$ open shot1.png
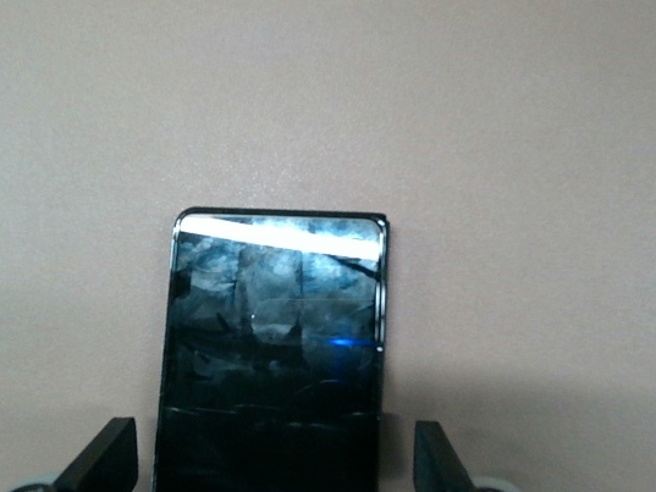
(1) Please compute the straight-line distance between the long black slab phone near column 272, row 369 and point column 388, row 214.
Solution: 6.6 centimeters
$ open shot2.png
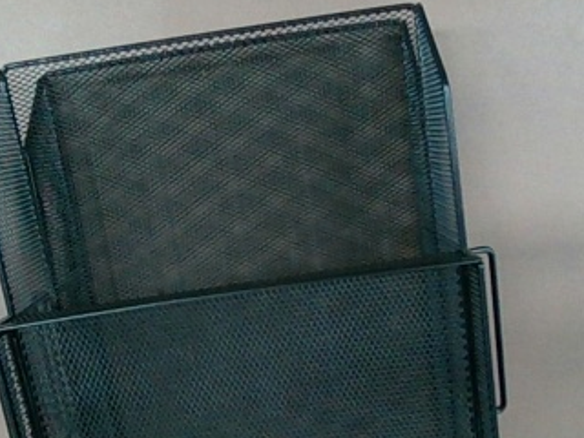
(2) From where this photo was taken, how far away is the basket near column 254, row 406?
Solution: 50.0 centimeters
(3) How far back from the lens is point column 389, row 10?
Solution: 42.9 centimeters
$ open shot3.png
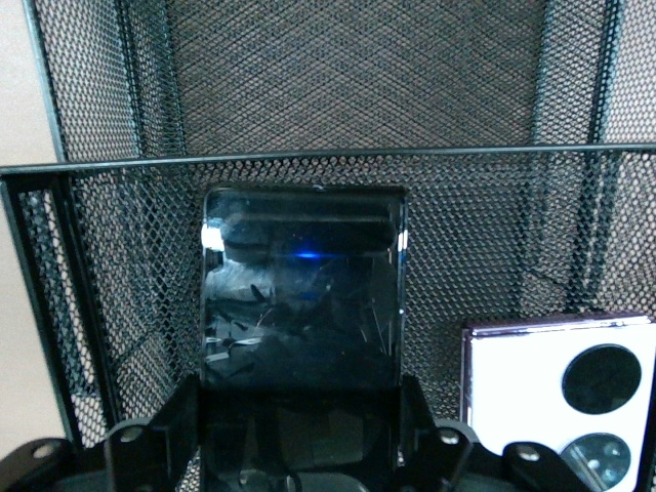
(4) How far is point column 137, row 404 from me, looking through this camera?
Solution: 18.5 centimeters
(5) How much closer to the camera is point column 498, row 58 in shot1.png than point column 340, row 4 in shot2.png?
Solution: 30.1 centimeters
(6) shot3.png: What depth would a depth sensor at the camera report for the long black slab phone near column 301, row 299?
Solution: 13.1 centimeters
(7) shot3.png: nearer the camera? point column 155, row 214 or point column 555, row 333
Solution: Point column 555, row 333
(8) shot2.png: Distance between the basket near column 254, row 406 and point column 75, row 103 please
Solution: 24.4 centimeters
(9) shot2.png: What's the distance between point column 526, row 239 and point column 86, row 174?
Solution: 30.6 centimeters
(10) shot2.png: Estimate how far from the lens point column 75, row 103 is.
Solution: 47.6 centimeters
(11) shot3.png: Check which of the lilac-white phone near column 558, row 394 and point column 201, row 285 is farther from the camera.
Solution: The lilac-white phone near column 558, row 394
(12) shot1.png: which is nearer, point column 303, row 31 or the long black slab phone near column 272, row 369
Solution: The long black slab phone near column 272, row 369
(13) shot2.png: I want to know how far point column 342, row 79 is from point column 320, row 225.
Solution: 9.8 centimeters
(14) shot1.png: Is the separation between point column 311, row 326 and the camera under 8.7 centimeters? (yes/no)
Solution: No
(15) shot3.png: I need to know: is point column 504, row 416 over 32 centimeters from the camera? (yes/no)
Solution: No
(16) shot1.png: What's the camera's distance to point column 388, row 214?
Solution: 16.7 centimeters
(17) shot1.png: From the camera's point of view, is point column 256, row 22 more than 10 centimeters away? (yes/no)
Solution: Yes
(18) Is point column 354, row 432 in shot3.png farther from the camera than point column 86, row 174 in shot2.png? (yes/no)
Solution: No
